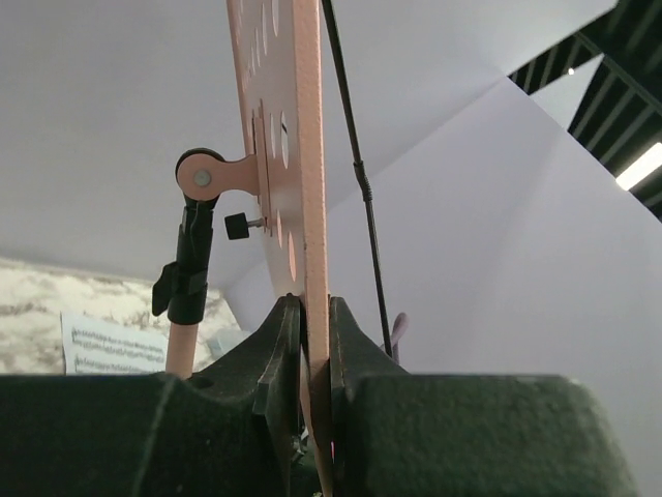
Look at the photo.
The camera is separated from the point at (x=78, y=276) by 28 in.
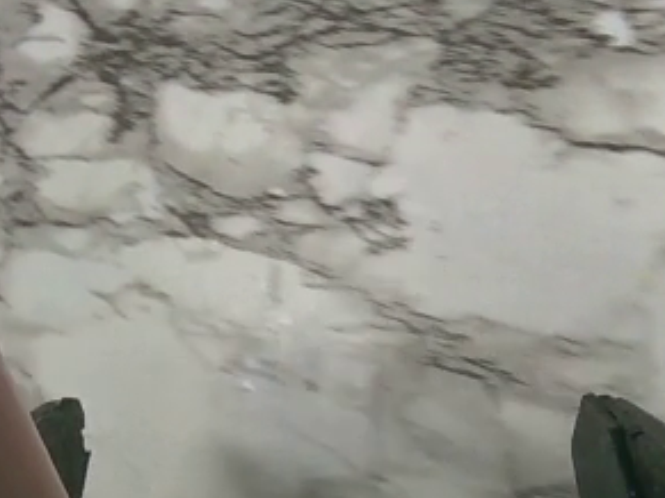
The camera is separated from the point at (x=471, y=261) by 7 in.
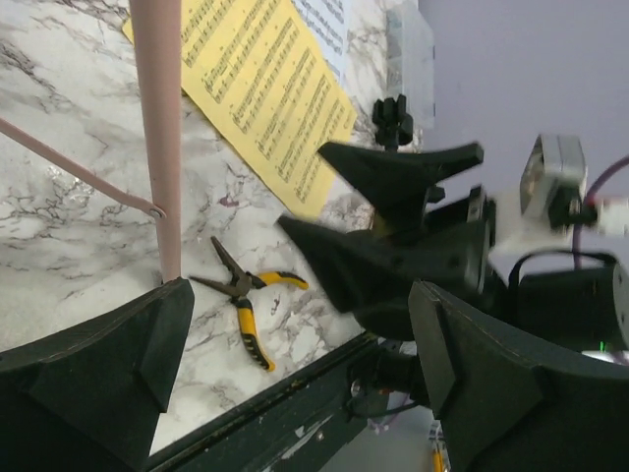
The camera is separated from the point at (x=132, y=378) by 4 in.
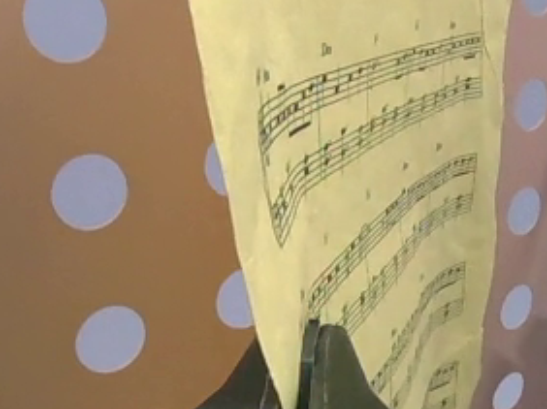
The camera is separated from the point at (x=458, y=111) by 8 in.
